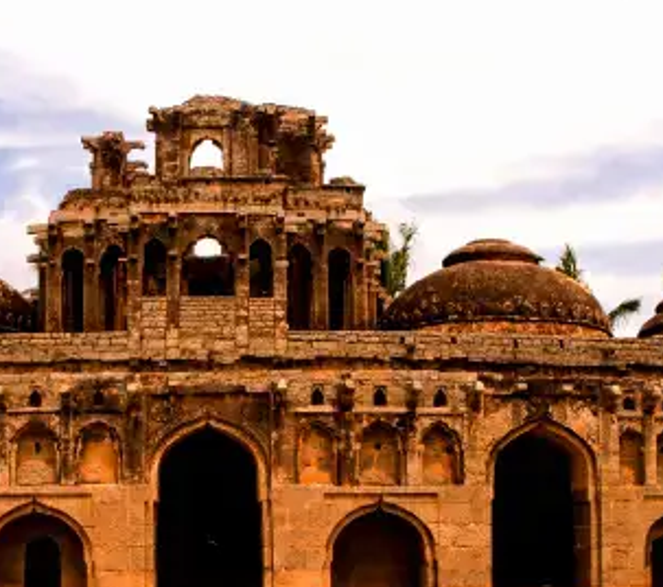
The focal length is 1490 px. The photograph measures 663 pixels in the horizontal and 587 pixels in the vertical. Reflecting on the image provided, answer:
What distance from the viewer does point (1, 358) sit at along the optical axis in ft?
113

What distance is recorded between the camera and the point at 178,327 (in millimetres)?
34371

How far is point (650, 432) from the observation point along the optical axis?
36.2 m

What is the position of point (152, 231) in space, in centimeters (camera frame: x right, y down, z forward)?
(-514, -178, 4245)

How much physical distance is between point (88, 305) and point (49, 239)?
249 cm

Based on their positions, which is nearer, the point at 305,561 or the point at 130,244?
the point at 305,561

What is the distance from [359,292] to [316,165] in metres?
4.78

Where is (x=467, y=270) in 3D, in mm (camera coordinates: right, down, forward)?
(4128, -705, 46103)

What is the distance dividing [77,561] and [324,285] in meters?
12.8

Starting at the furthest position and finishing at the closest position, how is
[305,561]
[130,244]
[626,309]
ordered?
[626,309], [130,244], [305,561]

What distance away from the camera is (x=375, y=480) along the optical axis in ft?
113

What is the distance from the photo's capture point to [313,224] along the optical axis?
44.3 metres

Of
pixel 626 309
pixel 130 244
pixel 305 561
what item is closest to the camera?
pixel 305 561

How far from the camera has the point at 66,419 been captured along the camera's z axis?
3376 centimetres

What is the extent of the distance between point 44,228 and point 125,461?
1286 centimetres

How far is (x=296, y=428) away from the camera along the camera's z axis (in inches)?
1341

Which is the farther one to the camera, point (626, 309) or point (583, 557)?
point (626, 309)

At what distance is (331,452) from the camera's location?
1350 inches

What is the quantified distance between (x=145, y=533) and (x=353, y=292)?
13.4 metres

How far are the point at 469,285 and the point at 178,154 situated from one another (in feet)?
31.8

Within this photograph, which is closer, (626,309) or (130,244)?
(130,244)

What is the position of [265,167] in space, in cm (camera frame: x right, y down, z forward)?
(-203, -388, 4591)

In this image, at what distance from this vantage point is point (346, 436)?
34156 millimetres
